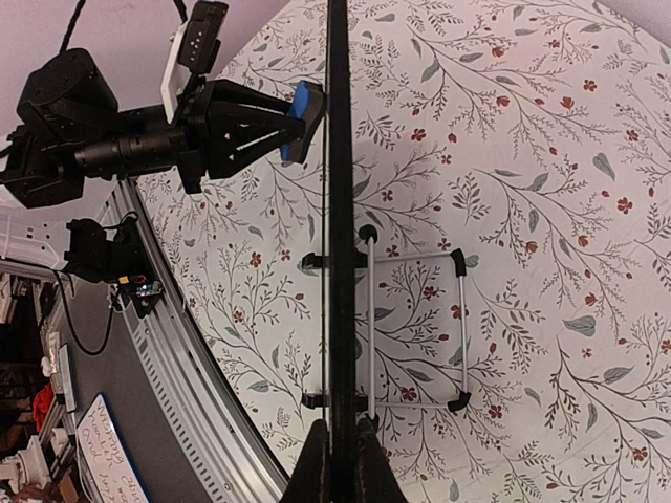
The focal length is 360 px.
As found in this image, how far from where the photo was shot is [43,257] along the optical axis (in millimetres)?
386

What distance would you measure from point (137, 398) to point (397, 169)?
548 millimetres

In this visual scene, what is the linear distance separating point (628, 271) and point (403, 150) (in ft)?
0.890

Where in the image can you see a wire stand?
[414,326]

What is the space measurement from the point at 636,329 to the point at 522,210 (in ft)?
0.540

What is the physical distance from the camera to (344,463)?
0.239 feet

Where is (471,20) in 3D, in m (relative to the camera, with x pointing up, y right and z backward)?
(0.298, 0.174, -0.377)

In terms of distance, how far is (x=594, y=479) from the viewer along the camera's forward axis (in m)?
0.229

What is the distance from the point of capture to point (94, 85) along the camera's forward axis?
0.667 feet

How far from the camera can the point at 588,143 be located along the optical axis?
0.294 meters

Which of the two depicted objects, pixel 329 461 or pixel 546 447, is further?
pixel 546 447

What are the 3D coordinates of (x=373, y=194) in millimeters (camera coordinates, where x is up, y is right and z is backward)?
(61, 40, -392)

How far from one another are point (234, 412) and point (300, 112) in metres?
0.367

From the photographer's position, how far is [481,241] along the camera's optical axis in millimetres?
330

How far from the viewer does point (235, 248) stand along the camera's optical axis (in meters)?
0.466

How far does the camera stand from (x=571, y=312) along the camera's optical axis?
0.278m

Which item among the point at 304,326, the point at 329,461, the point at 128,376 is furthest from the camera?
the point at 128,376

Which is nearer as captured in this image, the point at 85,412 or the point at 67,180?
the point at 67,180
